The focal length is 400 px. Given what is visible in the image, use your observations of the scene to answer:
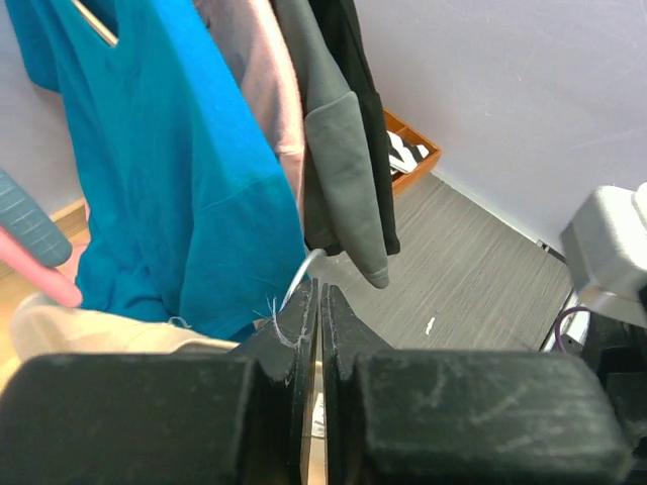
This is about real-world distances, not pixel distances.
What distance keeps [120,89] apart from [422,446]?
345 mm

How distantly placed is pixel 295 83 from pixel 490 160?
60.2cm

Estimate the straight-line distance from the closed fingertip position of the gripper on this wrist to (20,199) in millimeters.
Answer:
135

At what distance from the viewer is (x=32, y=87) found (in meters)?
0.516

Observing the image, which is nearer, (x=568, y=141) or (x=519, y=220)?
(x=568, y=141)

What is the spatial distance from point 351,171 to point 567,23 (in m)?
0.493

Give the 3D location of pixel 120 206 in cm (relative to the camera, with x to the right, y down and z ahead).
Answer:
(-25.9, -4.8, 50.3)

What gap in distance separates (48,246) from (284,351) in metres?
0.156

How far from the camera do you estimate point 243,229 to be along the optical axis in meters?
0.263

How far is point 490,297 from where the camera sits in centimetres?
66.1

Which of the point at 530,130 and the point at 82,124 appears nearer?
the point at 82,124

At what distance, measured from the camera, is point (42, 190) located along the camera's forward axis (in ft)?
2.017

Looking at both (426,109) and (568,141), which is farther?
(426,109)

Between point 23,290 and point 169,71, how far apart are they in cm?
51.4

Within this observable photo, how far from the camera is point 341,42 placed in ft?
0.918

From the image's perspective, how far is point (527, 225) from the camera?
0.759m

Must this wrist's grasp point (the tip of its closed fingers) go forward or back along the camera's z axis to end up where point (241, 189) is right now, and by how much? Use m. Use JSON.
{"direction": "forward", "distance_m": 0.088}

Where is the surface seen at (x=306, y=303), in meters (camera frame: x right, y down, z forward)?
(-0.005, 0.018, 0.118)

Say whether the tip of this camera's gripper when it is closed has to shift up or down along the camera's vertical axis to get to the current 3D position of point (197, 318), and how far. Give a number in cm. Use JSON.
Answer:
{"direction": "down", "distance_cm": 4.8}

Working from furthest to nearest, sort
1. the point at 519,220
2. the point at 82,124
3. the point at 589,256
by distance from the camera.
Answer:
1. the point at 519,220
2. the point at 82,124
3. the point at 589,256

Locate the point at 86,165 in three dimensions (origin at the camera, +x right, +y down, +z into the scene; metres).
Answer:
(-0.305, -0.102, 0.505)

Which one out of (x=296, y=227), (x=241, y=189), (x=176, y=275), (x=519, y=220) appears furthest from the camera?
(x=519, y=220)

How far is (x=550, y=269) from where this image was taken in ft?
2.322

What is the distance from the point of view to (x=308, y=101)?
0.274 metres

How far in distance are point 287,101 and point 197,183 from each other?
0.083 m

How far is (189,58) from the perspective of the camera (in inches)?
8.03

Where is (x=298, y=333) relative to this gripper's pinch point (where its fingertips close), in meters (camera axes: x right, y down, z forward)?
(-0.004, 0.005, -0.054)
